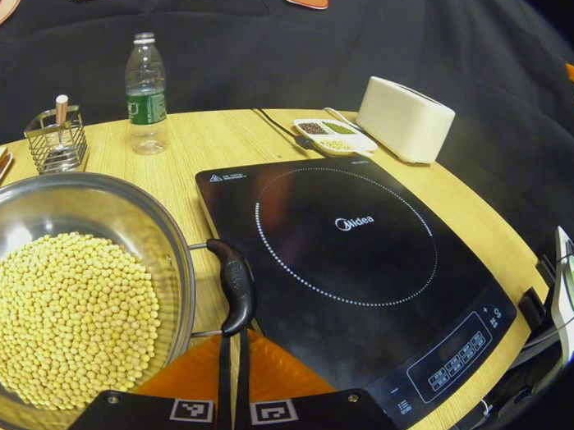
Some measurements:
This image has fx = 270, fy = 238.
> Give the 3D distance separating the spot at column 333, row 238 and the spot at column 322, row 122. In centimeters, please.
42 cm.
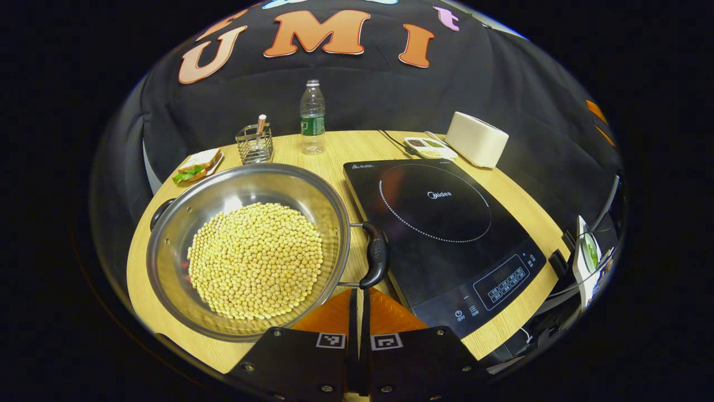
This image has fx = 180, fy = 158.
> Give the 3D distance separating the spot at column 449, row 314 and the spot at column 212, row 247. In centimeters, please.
32 cm.
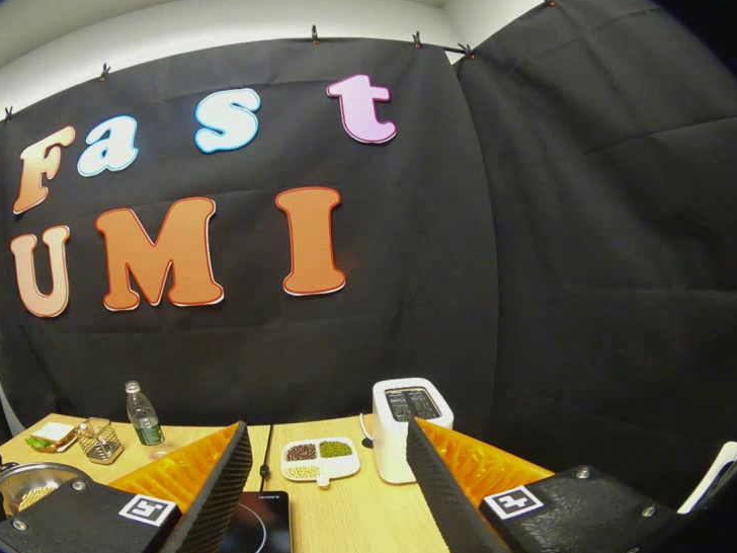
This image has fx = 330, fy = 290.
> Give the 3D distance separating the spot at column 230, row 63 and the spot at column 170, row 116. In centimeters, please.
29 cm.
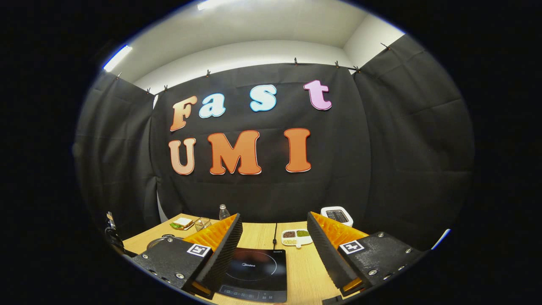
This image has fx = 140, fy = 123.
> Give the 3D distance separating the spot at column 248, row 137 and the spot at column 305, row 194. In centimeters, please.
56 cm.
